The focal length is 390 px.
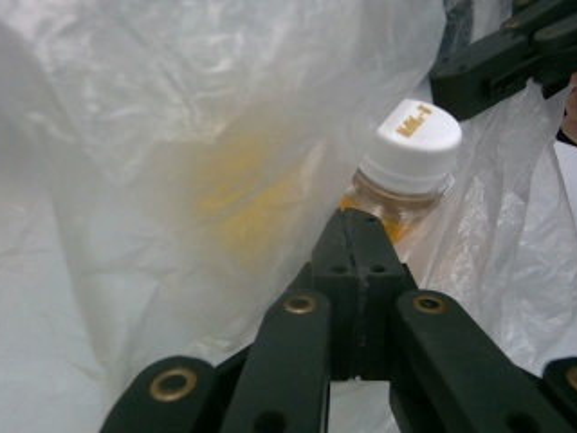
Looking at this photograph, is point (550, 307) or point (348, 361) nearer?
point (348, 361)

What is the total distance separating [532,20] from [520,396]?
171 mm

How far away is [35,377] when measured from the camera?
21.4 cm

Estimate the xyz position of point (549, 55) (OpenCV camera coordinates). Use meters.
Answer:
(0.105, -0.065, 0.152)

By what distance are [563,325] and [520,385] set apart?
267 millimetres

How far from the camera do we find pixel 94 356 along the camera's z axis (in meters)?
0.23

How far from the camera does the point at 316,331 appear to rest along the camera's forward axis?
0.06 meters

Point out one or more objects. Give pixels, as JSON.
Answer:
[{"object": "small bottle", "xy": [401, 192]}]

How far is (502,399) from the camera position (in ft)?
0.16

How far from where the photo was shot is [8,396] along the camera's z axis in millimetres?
206

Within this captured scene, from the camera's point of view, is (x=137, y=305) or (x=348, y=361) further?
(x=137, y=305)

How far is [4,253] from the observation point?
0.27m

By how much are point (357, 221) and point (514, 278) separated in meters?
0.22

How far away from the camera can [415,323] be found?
0.07 m

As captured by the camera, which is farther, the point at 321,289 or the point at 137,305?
the point at 137,305

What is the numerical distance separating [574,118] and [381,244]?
0.623 feet

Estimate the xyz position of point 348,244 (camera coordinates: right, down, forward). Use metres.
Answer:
(0.015, 0.007, 0.096)

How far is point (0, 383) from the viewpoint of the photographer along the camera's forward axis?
0.21m
